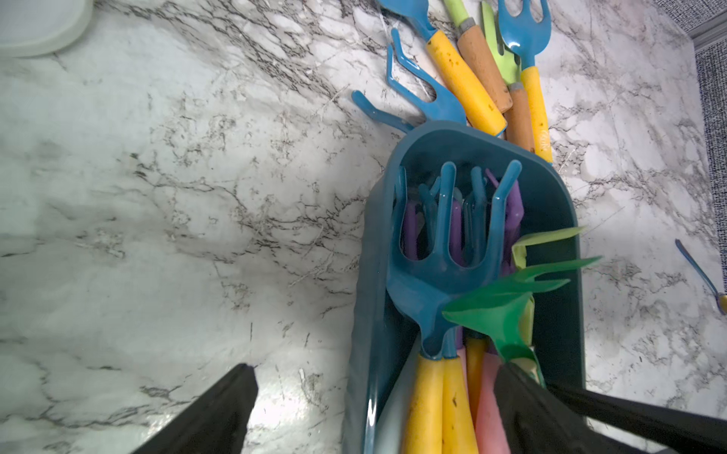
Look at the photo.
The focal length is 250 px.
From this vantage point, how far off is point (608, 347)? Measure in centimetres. 29.7 cm
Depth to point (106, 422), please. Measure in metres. 0.126 m
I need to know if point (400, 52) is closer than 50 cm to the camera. yep
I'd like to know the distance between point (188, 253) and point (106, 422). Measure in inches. 3.3 in
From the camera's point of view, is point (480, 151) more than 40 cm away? nope
